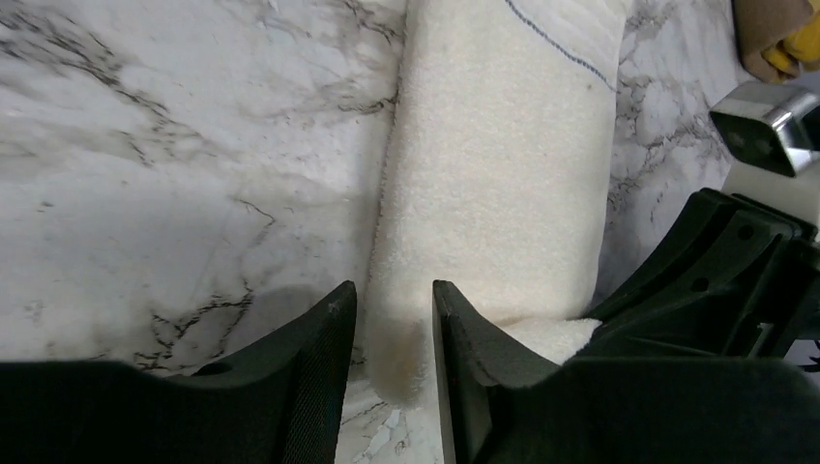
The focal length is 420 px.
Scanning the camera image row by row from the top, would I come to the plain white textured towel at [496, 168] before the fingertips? Yes.
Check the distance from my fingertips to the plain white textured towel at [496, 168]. The plain white textured towel is 8.4 cm away.
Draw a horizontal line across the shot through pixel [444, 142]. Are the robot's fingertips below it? Yes.
